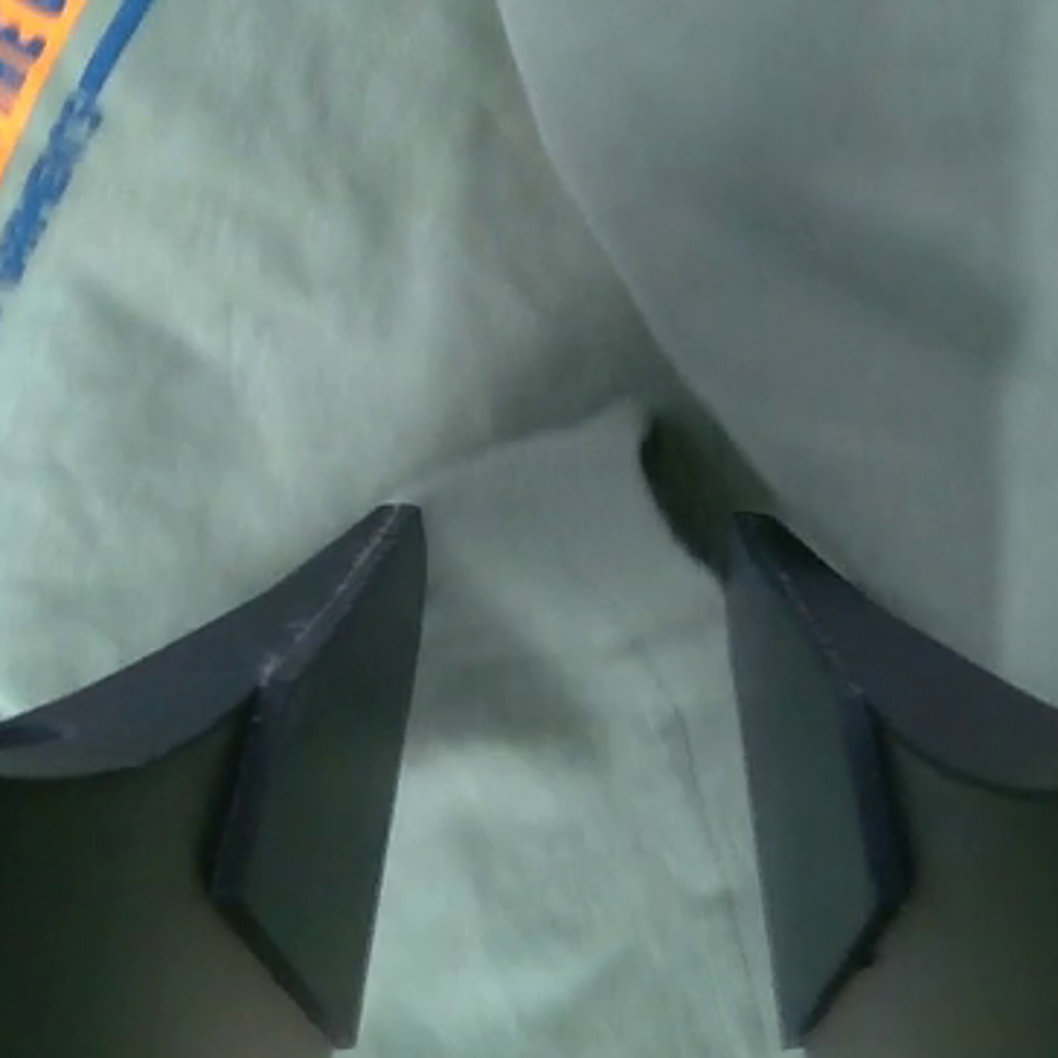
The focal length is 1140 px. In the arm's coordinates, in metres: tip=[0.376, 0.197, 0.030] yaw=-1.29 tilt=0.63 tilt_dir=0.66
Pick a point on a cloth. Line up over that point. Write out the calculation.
Cloth: pixel (239, 120)
Where the gripper would land: (583, 509)
Error right in the picture ≈ -0.048 m
Error up in the picture ≈ 0.051 m
Picture right, in the arm's axes = (cos(yaw), sin(yaw)) = (cos(-1.29), sin(-1.29)) = (0.277, -0.961)
Picture up, in the arm's axes = (-sin(yaw), cos(yaw)) = (0.961, 0.277)
Move = error right × picture right + error up × picture up = -0.048 × (0.277, -0.961) + 0.051 × (0.961, 0.277) = (0.036, 0.060) m
Goal = tip + move = (0.376, 0.197) + (0.036, 0.060) = (0.412, 0.257) m
Length of the move = √(0.036² + 0.060²) = 0.070 m
Lined up already (within 0.02 m)? 0.070 ≥ 0.02, so no
